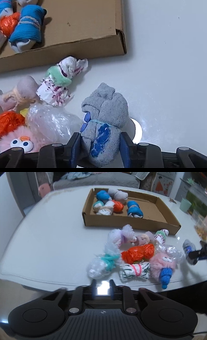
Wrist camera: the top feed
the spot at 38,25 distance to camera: 26.0 cm
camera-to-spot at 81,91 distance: 21.3 cm
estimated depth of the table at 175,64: 19.8 cm
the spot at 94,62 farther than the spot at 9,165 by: 16.1 cm
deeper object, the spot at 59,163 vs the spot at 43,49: The spot at 43,49
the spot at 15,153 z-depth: 7.9 cm
